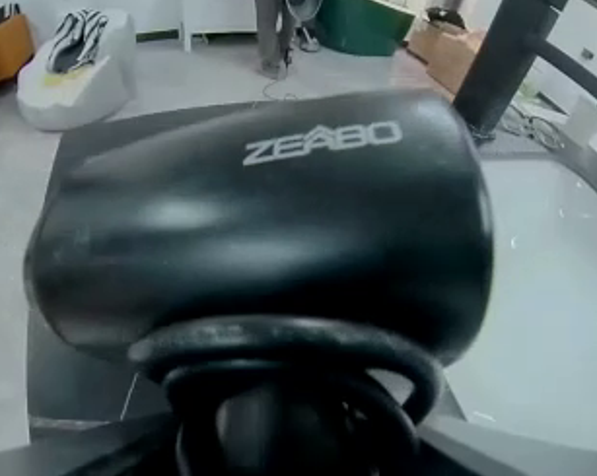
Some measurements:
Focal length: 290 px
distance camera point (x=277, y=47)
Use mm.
1929
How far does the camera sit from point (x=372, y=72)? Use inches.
97.3
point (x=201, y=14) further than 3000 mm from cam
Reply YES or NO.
NO
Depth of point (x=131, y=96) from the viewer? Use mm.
1652
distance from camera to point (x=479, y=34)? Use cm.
247.0
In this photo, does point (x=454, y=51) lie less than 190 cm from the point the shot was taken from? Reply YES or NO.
NO
